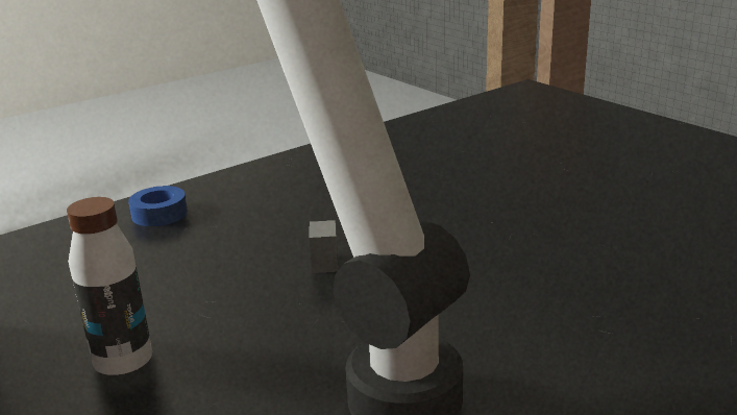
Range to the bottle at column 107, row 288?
21.0 inches

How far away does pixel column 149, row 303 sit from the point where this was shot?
25.5 inches

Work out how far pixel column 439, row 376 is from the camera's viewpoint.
19.3 inches

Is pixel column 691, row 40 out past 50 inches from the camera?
Yep

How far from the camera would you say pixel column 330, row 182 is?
18.1 inches

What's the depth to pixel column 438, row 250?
18.5 inches

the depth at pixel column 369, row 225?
17.9 inches

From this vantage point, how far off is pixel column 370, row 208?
17.8 inches

